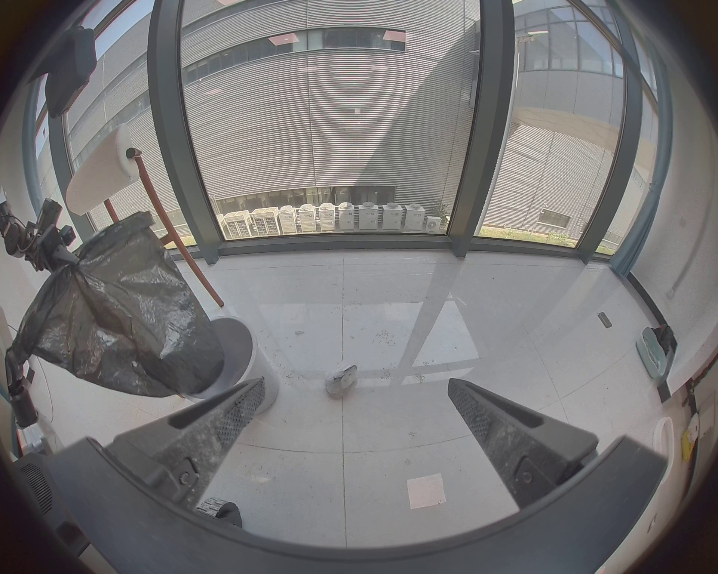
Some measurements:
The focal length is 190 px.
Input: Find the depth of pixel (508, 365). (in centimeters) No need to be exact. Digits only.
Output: 57
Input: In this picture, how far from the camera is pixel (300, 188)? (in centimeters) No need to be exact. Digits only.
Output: 90
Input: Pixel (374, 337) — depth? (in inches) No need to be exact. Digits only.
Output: 27
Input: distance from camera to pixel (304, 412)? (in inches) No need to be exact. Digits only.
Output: 20
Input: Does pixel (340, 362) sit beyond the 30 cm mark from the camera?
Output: yes
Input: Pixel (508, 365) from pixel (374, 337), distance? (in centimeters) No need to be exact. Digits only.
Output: 52
